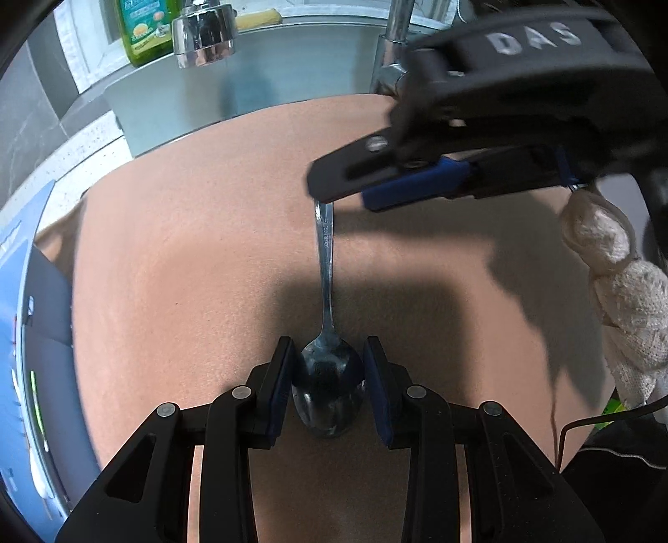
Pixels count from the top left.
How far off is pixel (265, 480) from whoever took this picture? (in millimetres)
99 millimeters
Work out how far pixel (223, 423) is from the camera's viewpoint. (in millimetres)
61 millimeters
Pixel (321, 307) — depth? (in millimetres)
136 millimeters
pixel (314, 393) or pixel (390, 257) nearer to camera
pixel (314, 393)
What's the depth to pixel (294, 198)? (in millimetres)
164 millimeters
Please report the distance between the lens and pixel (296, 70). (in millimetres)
228 millimeters
